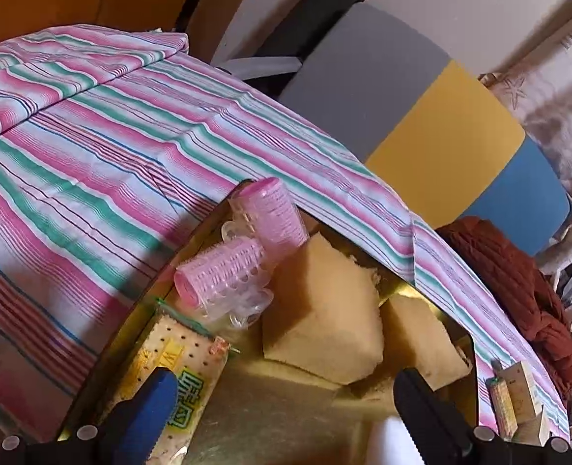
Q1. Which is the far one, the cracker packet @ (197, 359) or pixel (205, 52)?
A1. Farther: pixel (205, 52)

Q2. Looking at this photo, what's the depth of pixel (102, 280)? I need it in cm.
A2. Its depth is about 17.5 cm.

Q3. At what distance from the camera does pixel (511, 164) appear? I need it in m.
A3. 0.827 m, roughly.

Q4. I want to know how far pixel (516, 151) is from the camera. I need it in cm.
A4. Pixel (516, 151) sits about 81.1 cm away.

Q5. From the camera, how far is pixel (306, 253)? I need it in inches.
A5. It's 7.4 in away.

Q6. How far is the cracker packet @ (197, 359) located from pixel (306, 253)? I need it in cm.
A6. ~9.1 cm

